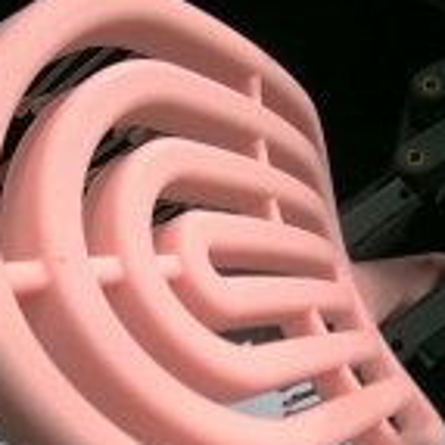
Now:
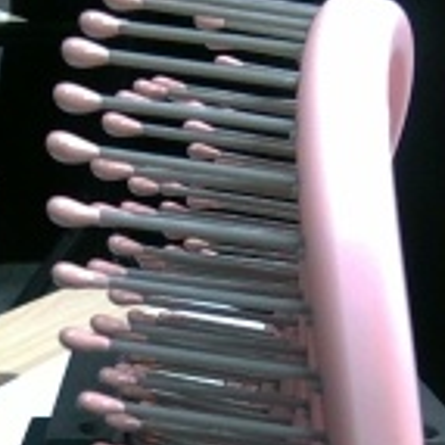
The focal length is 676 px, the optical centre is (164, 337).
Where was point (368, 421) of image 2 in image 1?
moved
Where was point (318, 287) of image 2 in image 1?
moved
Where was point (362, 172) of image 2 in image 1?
moved
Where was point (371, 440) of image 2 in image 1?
moved
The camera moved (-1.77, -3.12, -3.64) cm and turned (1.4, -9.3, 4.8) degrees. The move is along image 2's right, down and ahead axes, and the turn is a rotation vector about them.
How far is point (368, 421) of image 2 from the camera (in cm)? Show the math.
Same point in image 1: it moved, so can't triangulate
Estimated depth ≈ 5.8 cm
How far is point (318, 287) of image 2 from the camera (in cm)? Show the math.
Same point in image 1: it moved, so can't triangulate
Estimated depth ≈ 5.9 cm
